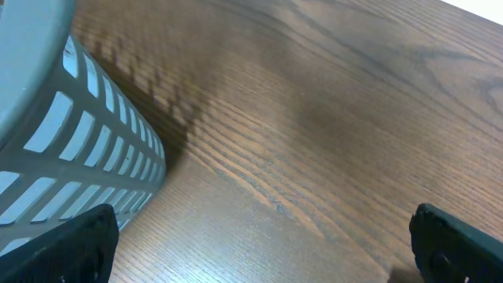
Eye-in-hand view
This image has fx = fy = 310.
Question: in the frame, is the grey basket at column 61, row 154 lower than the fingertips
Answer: no

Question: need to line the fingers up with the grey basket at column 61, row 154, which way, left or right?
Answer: left

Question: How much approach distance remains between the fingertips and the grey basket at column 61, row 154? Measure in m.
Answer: 0.052 metres

